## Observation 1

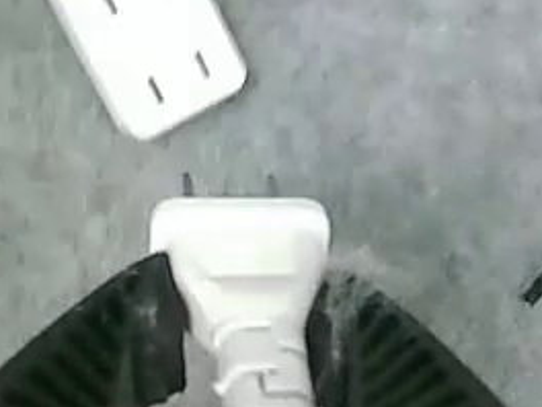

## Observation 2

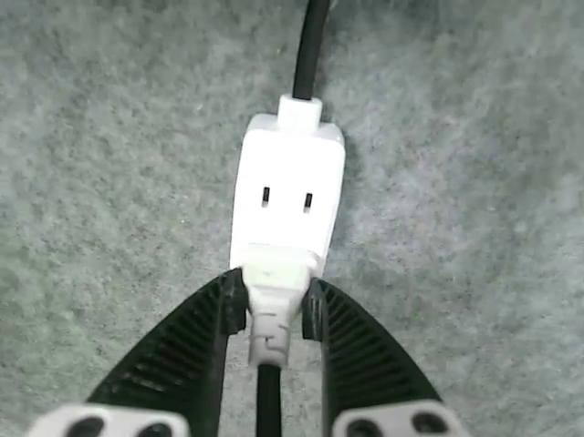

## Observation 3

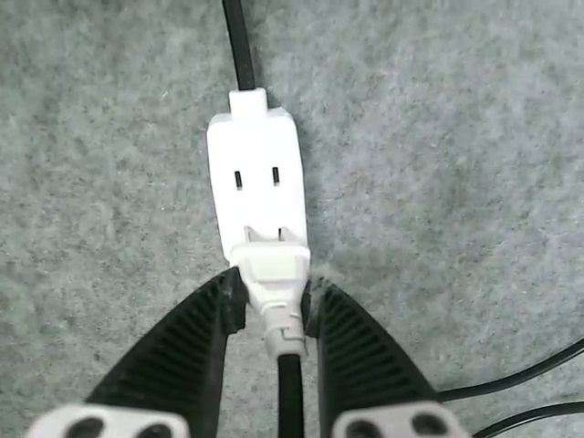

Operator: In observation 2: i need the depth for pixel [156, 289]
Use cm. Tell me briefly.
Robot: Somewhere near 15.2 cm.
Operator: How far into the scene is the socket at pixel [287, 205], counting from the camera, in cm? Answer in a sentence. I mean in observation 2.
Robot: It's about 11.3 cm away.
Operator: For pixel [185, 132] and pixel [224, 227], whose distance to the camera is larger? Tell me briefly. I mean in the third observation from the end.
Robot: Looks like pixel [185, 132].
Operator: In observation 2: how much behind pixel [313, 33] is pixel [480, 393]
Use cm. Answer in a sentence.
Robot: Pixel [480, 393] is farther by 5.9 cm.
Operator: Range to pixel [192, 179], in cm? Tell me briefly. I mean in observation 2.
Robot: 12.8 cm from the camera.
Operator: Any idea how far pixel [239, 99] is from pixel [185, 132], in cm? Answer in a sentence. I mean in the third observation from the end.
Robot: I get 1.6 cm.
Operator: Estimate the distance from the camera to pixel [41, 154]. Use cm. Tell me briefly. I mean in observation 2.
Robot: Roughly 13.1 cm from the viewpoint.
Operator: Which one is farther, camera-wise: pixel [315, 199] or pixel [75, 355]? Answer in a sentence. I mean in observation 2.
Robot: Pixel [75, 355], it's more distant.
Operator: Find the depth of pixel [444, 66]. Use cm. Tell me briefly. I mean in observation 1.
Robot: About 25.0 cm from the camera.
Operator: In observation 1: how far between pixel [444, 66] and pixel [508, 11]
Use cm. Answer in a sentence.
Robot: It's about 2.5 cm.
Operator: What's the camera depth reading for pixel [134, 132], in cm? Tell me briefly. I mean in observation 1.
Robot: Estimated at 20.7 cm.
